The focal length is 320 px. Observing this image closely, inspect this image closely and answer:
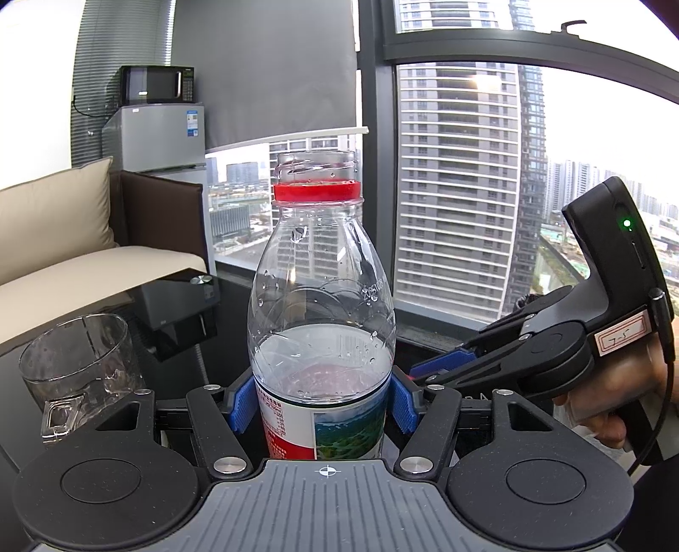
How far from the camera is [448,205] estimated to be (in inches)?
43.50

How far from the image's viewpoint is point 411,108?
1.06 meters

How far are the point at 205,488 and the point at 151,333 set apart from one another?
14.26 inches

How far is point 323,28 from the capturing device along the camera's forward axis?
3.066ft

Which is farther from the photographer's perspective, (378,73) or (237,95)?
(237,95)

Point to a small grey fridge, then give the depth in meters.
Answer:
[156,138], 1.269 meters

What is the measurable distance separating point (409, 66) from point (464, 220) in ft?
2.18

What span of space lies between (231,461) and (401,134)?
130.3cm

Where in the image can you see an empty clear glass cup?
[78, 364]

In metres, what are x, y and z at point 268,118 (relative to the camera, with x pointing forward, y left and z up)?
(1.257, 0.249, 0.813)

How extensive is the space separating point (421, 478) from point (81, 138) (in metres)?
2.13

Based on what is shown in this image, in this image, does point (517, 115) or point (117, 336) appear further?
point (517, 115)

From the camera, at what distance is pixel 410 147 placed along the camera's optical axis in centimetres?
112.1

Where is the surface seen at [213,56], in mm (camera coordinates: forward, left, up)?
(1313, 617, 1347)

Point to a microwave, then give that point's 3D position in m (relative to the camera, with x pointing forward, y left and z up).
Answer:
(156, 85), at (1.243, 0.893, 1.139)

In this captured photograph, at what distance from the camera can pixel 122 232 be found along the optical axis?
47.79 inches

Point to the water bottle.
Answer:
(321, 339)

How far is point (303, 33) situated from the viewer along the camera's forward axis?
3.246 ft

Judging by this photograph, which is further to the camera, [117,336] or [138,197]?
[138,197]

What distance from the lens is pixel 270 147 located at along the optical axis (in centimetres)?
135.3

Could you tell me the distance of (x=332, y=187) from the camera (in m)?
0.10
